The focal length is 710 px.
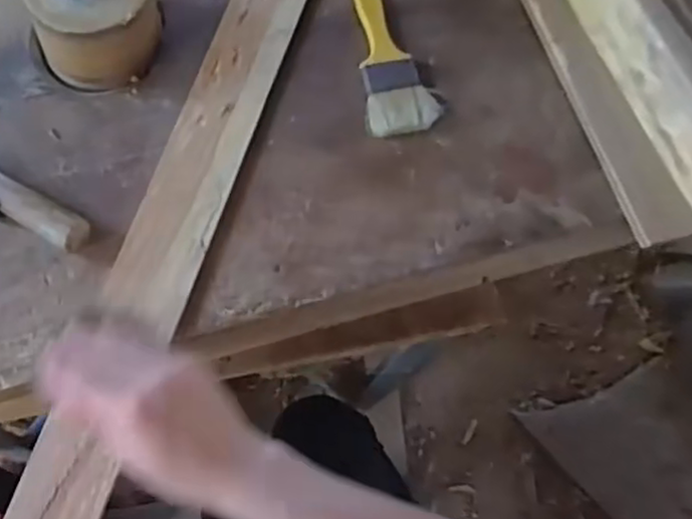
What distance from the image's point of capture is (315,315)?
586 millimetres

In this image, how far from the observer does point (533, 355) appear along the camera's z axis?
136.8cm

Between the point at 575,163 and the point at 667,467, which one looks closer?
the point at 575,163

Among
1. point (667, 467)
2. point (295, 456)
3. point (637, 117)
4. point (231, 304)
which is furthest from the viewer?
point (667, 467)

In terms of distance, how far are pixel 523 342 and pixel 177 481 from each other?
101.6cm

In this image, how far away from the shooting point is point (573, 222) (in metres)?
0.597

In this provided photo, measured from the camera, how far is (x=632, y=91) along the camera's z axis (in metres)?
0.623

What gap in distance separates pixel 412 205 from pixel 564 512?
33.57 inches

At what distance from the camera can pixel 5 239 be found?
0.525 meters

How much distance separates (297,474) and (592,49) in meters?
0.426

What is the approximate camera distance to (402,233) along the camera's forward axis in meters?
0.576

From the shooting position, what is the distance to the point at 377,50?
0.621 metres

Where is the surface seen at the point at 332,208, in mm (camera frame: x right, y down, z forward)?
(-14, -40, 579)

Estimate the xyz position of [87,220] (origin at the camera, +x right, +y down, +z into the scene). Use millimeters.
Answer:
(-204, -31, 534)

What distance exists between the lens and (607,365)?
4.516 feet

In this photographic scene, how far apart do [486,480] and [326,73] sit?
34.69 inches

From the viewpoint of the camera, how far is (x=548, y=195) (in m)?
0.616

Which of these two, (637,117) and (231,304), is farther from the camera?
(637,117)

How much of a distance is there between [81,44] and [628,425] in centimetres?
105.2

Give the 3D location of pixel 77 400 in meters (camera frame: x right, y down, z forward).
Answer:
(-0.177, 0.093, 0.442)

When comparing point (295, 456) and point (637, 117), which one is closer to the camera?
point (295, 456)

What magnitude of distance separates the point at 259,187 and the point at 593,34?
0.304m

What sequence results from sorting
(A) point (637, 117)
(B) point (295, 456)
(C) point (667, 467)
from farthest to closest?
(C) point (667, 467) > (A) point (637, 117) > (B) point (295, 456)
